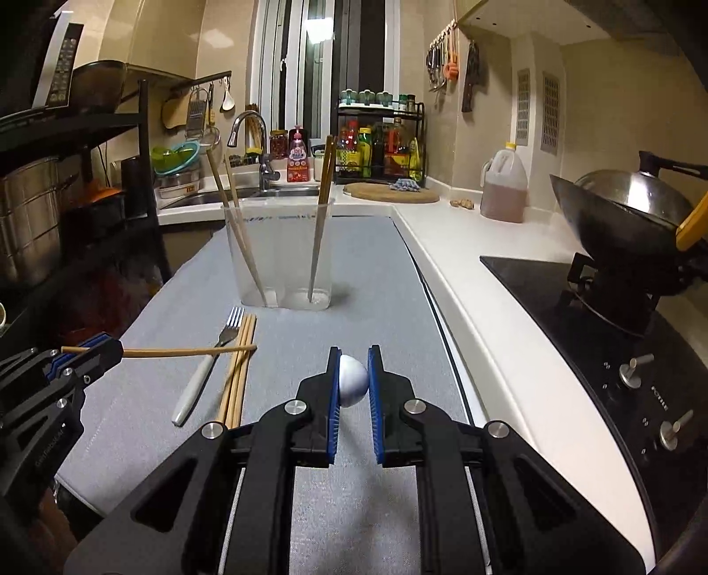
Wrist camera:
[request] Give me the range from the camera to the white-handled fork located at (x=207, y=367). (in mm) Answer in JSON.
[reply] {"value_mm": 281}
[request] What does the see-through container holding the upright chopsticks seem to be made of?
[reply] It seems to be made of clear plastic.
[request] How far from the camera would you say point (x=194, y=104) is (mm)? Answer in JSON.
[reply] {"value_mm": 1010}
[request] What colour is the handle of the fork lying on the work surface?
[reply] White
[request] How far off is point (x=550, y=451) from the white-handled fork located at (x=207, y=367) (mm)? Answer in JSON.
[reply] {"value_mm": 353}
[request] Please tell me the depth of the grey mat located at (x=367, y=283) as seen from the camera. (in mm) Answer in JSON.
[reply] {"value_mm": 462}
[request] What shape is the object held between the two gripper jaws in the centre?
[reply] It is round, like a ball.
